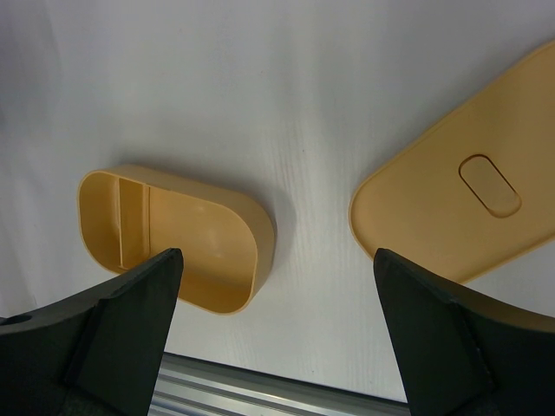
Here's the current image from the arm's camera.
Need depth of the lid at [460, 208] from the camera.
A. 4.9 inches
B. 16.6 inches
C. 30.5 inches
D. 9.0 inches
D.

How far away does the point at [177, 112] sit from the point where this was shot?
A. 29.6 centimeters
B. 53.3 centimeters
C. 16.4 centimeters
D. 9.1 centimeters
A.

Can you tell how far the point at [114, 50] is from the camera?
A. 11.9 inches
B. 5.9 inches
A.

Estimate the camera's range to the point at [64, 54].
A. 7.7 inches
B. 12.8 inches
B.

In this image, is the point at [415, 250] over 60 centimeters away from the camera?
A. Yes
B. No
B.

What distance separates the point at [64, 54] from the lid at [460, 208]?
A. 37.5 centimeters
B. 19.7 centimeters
A.

